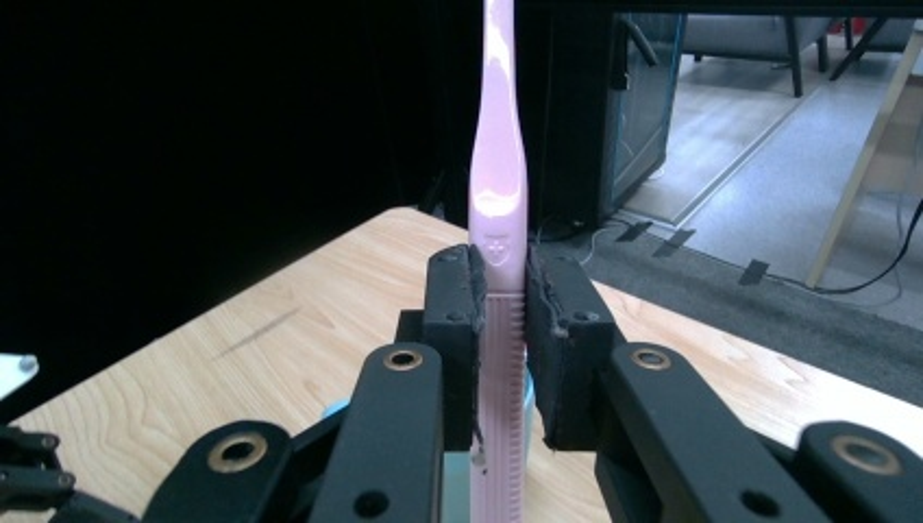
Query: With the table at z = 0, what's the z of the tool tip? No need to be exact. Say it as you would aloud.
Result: two hundred twenty-three millimetres
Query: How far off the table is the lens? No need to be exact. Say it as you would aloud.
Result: two hundred ninety-five millimetres
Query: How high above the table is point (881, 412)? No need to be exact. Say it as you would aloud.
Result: zero millimetres
